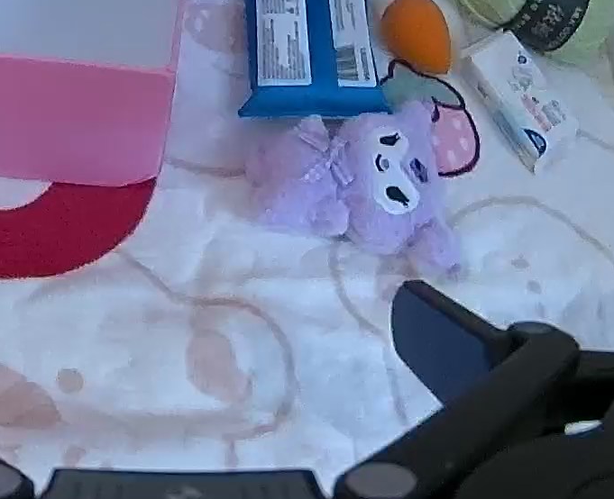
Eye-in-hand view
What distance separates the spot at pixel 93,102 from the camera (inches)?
Close to 10.3 in.

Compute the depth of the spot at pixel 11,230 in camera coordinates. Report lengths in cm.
Maybe 30.8 cm.

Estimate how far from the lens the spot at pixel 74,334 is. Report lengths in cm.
Roughly 29.9 cm.

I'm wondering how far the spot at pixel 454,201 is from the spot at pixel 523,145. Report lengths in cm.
I get 5.8 cm.

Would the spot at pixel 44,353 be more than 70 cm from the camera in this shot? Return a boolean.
False

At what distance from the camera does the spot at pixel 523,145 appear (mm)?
Estimated at 388 mm.

